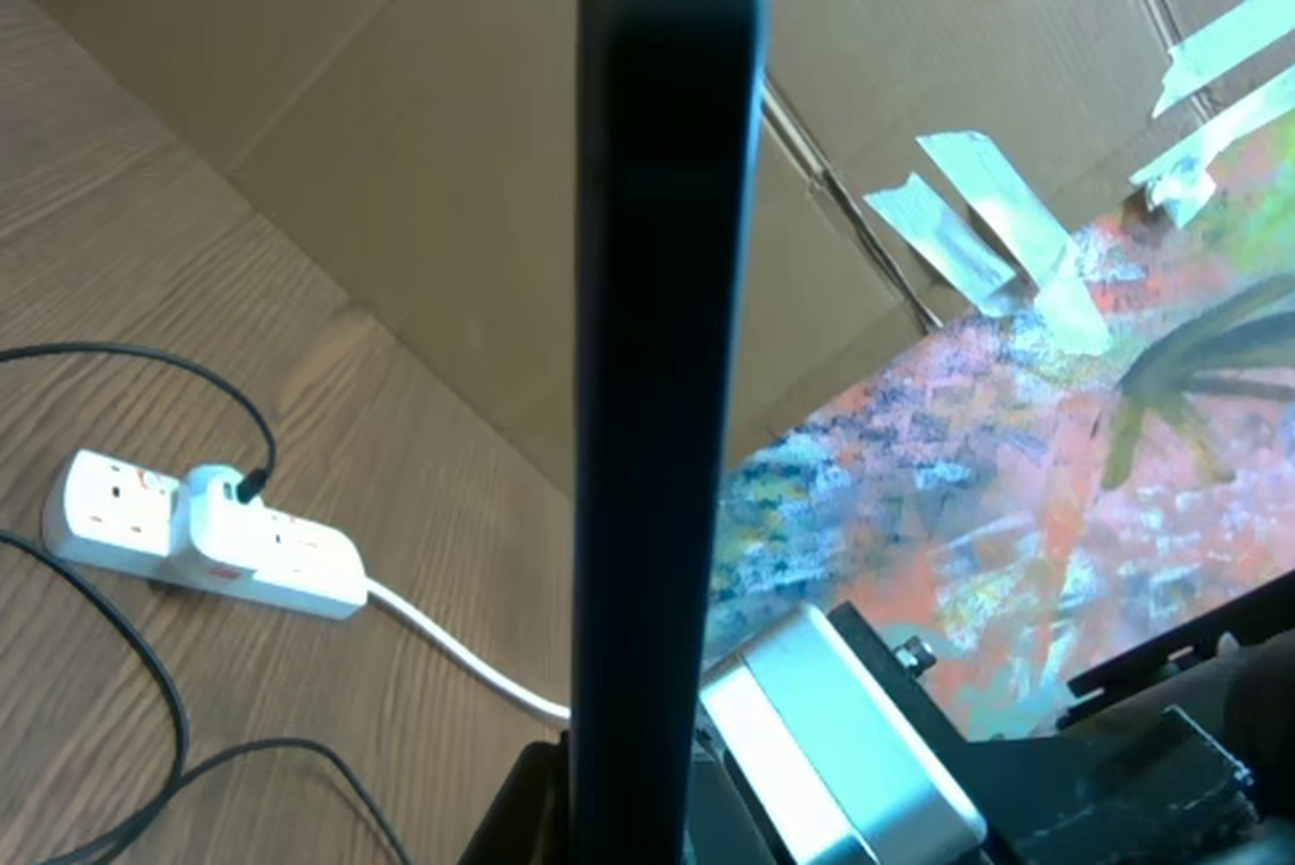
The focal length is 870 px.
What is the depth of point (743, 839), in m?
0.072
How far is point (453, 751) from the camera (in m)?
0.622
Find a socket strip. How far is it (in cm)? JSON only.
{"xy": [139, 522], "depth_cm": 48.4}
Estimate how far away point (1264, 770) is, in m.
0.149
